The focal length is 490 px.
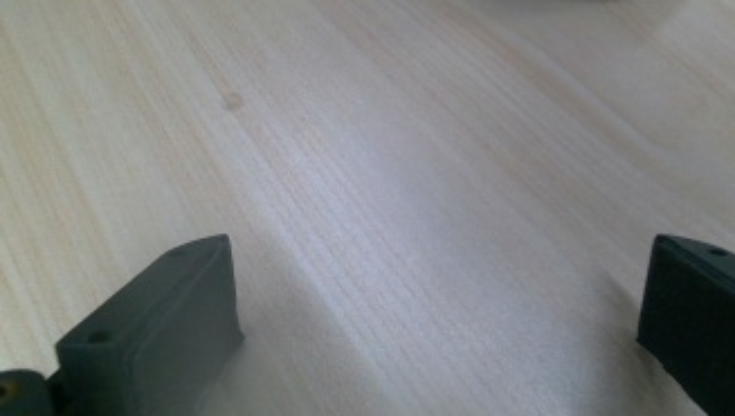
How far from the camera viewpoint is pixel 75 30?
0.153 meters

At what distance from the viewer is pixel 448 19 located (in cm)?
14.8

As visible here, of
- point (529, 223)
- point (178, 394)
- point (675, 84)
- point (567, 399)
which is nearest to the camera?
point (178, 394)

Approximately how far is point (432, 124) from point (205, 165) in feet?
0.191

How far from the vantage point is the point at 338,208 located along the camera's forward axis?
11.6 centimetres

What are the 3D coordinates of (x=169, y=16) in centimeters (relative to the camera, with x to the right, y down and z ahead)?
(-6.0, -5.8, 15.4)

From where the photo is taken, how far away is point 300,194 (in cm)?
11.8

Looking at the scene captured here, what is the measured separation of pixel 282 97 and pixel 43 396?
95 millimetres

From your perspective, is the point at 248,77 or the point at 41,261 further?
the point at 248,77

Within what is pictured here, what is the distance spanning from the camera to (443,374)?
0.094 metres

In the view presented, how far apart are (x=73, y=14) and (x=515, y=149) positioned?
140 millimetres

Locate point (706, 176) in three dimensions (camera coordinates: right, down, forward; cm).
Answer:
(8.3, -0.8, 11.4)

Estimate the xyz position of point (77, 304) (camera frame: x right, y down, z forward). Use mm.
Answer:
(-62, 21, 106)

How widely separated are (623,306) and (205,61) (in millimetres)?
126

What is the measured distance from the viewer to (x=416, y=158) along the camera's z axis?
0.400ft

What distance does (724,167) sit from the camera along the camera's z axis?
11.6 cm

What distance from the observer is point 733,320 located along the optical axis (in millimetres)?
64

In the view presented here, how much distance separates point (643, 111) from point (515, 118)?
34mm

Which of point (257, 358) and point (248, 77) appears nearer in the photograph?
point (257, 358)

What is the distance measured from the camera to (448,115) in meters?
0.128

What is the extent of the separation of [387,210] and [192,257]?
4.8 centimetres

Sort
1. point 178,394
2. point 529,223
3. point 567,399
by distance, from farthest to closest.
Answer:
1. point 529,223
2. point 567,399
3. point 178,394

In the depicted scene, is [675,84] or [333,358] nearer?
[333,358]
